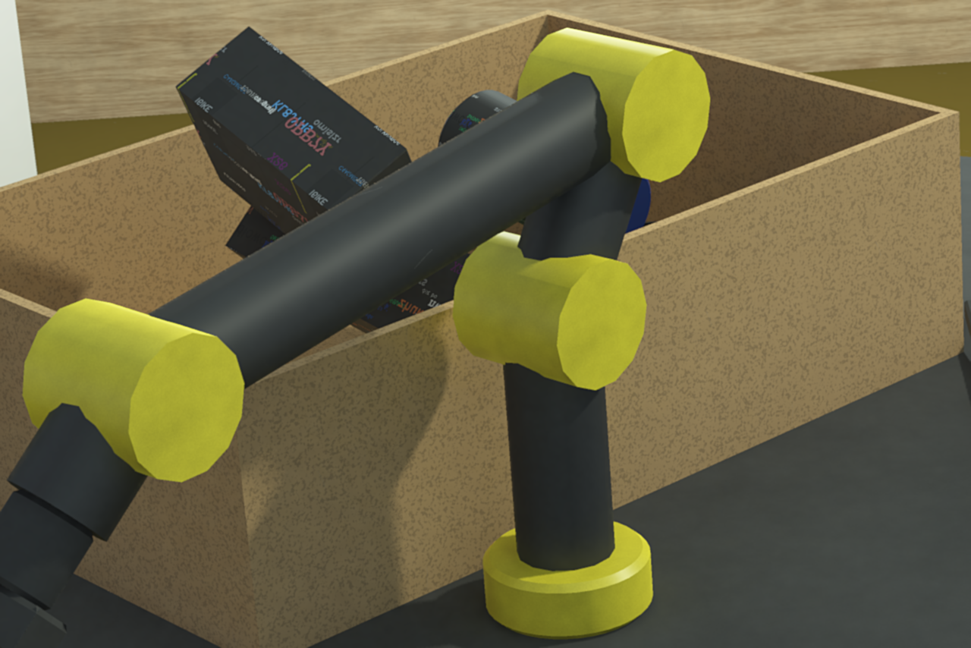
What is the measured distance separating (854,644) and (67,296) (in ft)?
2.093

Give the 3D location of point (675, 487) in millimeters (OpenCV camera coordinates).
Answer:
(118, 102, 2096)

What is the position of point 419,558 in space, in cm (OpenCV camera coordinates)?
(-3.8, 13.8, 197.1)

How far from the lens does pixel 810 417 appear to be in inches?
85.66

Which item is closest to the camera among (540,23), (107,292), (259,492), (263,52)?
(259,492)

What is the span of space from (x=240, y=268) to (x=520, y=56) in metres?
0.811

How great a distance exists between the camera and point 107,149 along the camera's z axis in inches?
189.10

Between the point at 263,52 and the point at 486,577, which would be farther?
the point at 263,52

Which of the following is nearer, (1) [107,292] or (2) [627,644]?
(2) [627,644]

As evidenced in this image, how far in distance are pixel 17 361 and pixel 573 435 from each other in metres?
0.357

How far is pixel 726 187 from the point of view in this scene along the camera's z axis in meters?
2.385

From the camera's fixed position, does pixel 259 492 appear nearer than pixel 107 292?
Yes

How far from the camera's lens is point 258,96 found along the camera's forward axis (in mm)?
2096

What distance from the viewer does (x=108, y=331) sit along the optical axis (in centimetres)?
162.5

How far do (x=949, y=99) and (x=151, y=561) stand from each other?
2.935 m

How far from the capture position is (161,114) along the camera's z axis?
16.187 ft

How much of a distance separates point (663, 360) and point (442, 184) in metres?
0.346

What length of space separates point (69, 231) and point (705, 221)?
44.5 cm

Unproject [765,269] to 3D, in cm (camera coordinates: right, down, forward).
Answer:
(17.6, -3.4, 211.3)

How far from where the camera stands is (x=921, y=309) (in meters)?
2.225

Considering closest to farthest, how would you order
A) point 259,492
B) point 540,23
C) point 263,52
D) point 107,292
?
point 259,492 → point 263,52 → point 107,292 → point 540,23

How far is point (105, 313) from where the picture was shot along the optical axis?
1.643 m

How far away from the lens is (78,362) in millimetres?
1622
